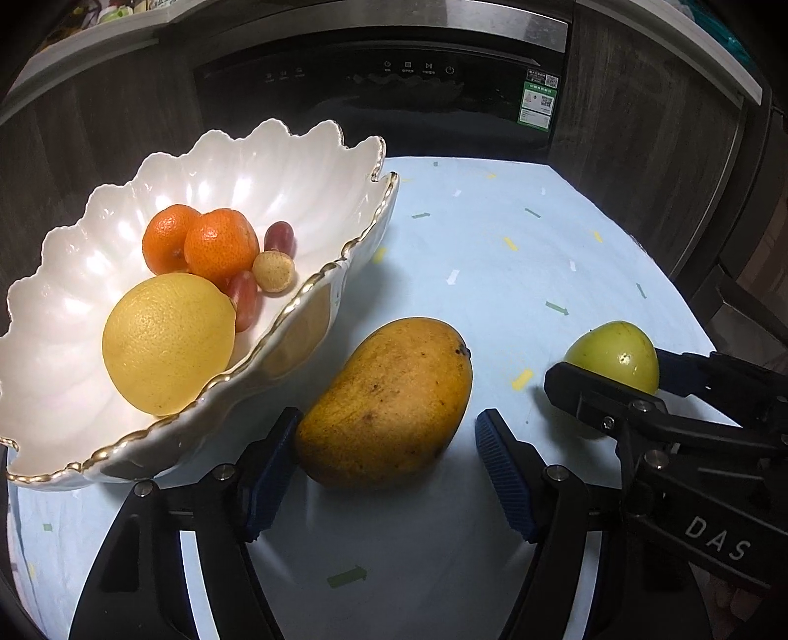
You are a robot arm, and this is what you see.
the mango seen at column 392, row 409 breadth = 4.5 centimeters
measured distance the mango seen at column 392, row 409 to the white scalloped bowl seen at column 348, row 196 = 11.9 centimeters
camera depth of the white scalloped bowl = 15.3 centimeters
